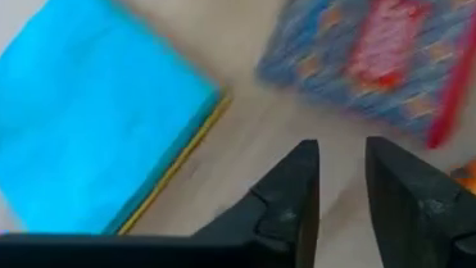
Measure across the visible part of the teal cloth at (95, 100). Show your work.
Actual size ≈ 12.5 cm
Opposite edges: (11, 208), (151, 30)
Size in pixels = √((151 - 11)² + (208 - 30)²) = 226 px
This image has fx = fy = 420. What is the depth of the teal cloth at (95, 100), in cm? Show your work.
Depth = focal length · actual size / size in pixels = 420 · 12.5 / 226 = 23.2 cm
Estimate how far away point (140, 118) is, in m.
0.215
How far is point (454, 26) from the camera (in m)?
0.155
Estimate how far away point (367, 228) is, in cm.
19.5
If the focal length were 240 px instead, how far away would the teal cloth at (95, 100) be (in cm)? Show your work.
Depth = focal length · actual size / size in pixels = 240 · 12.5 / 226 = 13.3 cm
